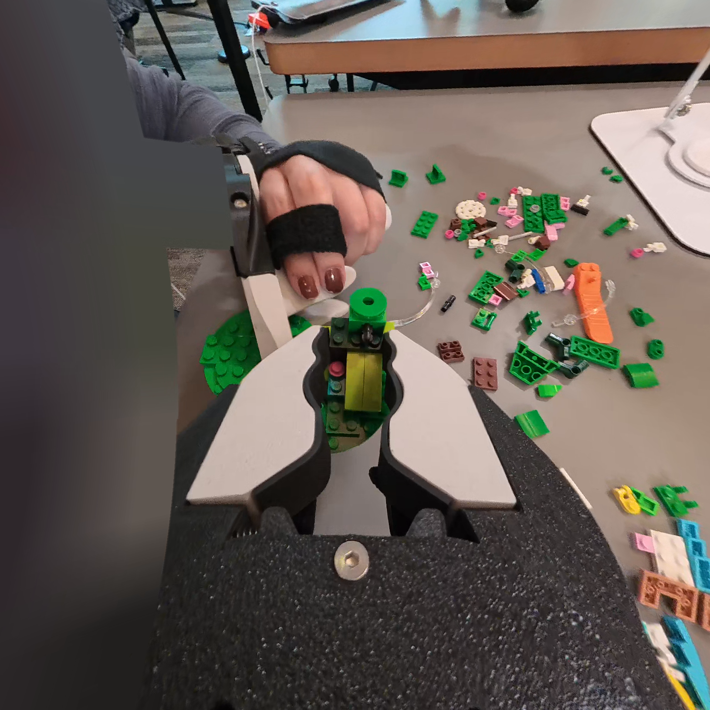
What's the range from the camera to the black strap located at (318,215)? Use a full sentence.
The black strap located at (318,215) has a depth from the camera of 14.5 centimetres.
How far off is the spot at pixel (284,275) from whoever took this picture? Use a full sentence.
Relative to the camera, the spot at pixel (284,275) sits at a depth of 15.2 centimetres.
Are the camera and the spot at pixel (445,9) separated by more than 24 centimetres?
yes
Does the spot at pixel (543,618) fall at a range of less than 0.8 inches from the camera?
no
